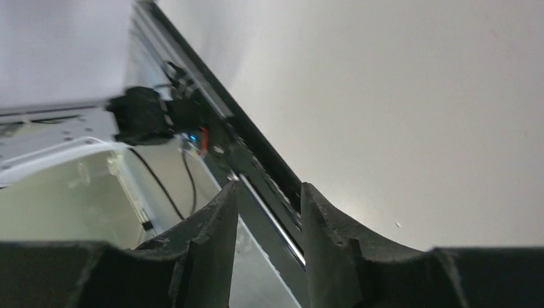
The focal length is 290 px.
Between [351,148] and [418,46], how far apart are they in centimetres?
12.5

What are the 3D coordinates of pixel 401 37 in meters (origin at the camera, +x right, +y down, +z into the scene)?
(0.124, -0.112, 0.274)

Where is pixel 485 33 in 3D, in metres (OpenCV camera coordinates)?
(0.172, -0.098, 0.230)

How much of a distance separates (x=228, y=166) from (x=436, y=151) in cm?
33.0

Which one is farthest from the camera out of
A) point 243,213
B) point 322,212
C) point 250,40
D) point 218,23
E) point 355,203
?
point 243,213

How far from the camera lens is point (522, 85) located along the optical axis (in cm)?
22.0

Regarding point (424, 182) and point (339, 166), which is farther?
point (339, 166)

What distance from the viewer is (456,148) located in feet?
0.86

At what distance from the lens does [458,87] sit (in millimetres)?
250

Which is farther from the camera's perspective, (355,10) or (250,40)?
(250,40)

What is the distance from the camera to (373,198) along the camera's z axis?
0.33 m

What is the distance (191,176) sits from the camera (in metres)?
0.61

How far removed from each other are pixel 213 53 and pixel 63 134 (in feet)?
0.83

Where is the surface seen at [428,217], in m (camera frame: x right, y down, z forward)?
(0.160, 0.065, 0.291)

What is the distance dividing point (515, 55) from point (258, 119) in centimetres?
30.2

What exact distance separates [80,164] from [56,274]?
43.00 inches

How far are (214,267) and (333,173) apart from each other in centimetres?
29.5

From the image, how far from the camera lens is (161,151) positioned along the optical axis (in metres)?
0.69

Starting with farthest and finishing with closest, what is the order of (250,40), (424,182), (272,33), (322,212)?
(250,40)
(272,33)
(424,182)
(322,212)

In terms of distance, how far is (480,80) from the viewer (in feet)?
0.78

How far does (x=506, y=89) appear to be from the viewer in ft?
0.75

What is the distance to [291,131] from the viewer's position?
1.298 ft
